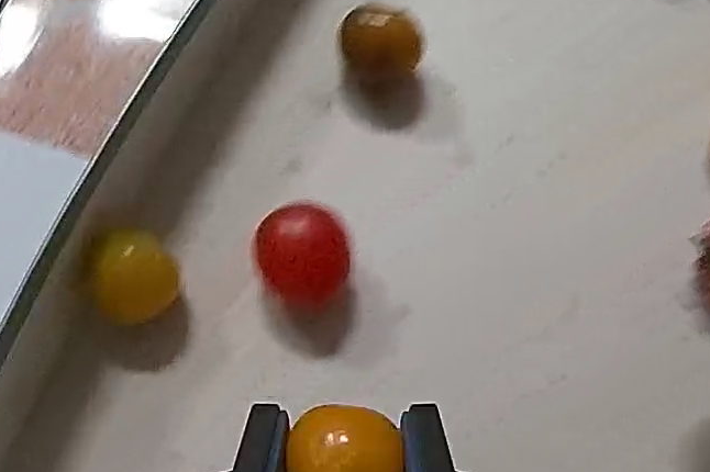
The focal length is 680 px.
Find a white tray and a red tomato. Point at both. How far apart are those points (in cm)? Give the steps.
White tray: pixel (524, 211), depth ~ 17.4 cm
Red tomato: pixel (298, 246), depth ~ 14.5 cm
Difference across the image ~ 5.8 cm
Depth difference = 17.4 - 14.5 = 2.9 cm
Distance = sqrt(difference across the image**2 + depth difference**2) = sqrt(5.8**2 + 2.9**2) = 6.5 cm
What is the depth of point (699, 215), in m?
0.181
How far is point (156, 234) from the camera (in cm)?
16.2
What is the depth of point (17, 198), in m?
0.167
